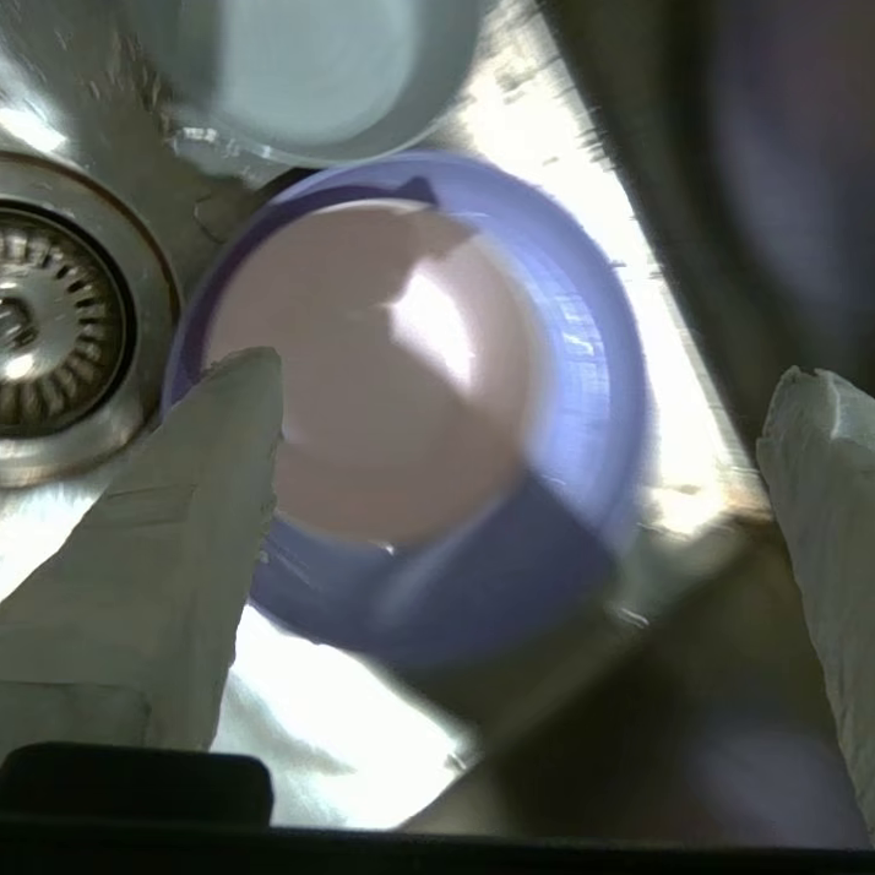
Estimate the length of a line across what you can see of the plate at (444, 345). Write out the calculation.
Physical size ≈ 21.0 cm
Endpoints: (315, 642), (517, 178)
Apparent size = √((517 − 315)² + (642 − 178)²) = 506 px
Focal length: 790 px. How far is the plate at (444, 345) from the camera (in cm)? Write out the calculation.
Depth = focal length × physical size ÷ apparent size = 790 × 21.0 ÷ 506 = 32.8 cm
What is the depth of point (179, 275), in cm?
30.1
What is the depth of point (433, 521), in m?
0.352
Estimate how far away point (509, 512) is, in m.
0.359
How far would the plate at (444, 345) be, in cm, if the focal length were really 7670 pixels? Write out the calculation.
Depth = focal length × physical size ÷ apparent size = 7670 × 21.0 ÷ 506 = 318.3 cm
